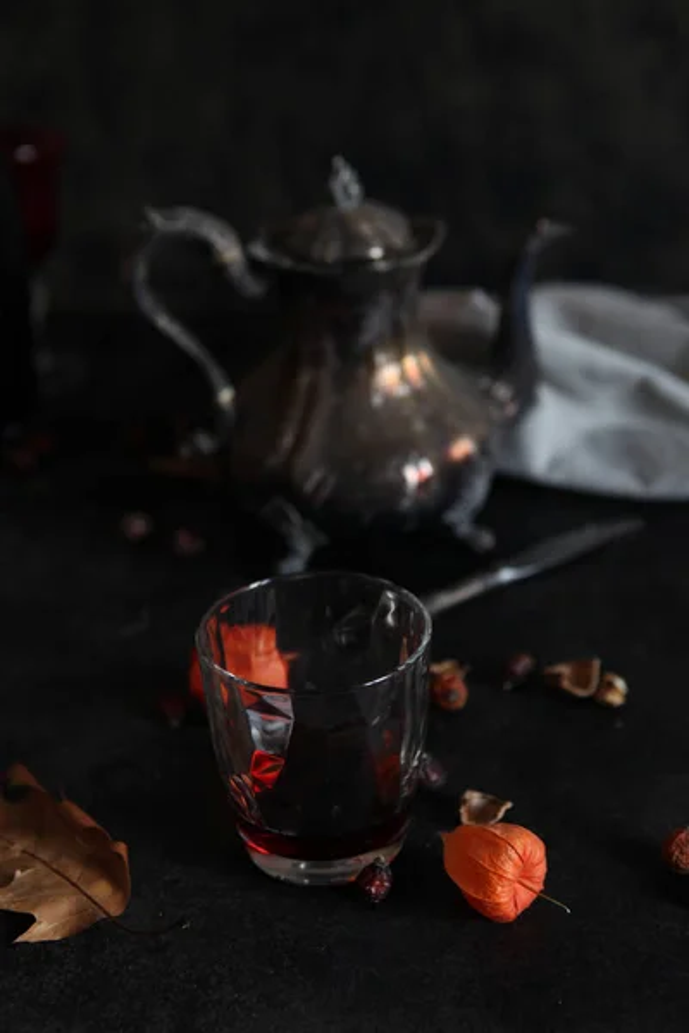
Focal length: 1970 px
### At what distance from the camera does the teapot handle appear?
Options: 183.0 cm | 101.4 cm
101.4 cm

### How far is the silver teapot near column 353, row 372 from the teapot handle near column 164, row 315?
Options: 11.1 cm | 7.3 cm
11.1 cm

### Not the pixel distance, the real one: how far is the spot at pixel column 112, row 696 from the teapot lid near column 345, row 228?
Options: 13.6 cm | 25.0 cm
25.0 cm

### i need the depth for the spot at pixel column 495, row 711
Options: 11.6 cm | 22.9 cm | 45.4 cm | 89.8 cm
89.8 cm

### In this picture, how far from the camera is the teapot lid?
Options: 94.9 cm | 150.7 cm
94.9 cm

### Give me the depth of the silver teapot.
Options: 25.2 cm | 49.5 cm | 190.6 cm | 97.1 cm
97.1 cm

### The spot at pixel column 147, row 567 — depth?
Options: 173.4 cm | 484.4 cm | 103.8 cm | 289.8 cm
103.8 cm

